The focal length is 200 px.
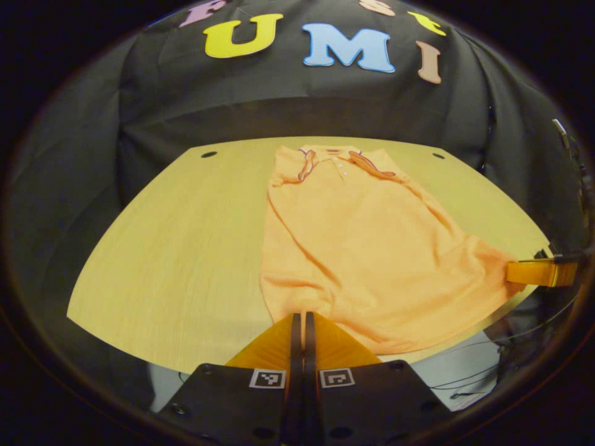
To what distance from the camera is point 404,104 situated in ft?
2.03

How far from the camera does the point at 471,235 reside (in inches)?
9.69

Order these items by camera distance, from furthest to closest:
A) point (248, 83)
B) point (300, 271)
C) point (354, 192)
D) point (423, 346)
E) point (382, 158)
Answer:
point (248, 83) > point (382, 158) > point (354, 192) > point (300, 271) > point (423, 346)

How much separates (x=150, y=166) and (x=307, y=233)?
1000 mm

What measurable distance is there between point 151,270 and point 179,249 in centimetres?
6.0

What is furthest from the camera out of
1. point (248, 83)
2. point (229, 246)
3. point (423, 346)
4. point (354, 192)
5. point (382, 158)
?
point (248, 83)

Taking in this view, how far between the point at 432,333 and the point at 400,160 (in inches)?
22.28

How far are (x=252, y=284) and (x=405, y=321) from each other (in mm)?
179

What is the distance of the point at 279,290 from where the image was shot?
208 millimetres

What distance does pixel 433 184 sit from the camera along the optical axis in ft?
1.36

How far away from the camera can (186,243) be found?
27.7 centimetres

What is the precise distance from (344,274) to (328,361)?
149mm

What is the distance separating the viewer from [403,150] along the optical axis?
2.080ft

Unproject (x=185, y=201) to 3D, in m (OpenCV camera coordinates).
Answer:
(-0.243, -0.056, 0.381)

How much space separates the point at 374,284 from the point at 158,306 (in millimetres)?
271

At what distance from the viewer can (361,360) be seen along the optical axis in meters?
0.07

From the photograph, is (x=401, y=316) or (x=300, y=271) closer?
(x=401, y=316)

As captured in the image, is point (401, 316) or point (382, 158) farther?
point (382, 158)

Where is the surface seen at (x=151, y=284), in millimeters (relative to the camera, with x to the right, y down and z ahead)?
(-207, 96, 211)

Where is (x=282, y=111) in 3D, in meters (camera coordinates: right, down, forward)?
(-0.060, -0.501, 0.672)

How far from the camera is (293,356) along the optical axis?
80 mm

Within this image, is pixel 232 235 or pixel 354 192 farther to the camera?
pixel 354 192

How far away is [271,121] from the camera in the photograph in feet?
2.29
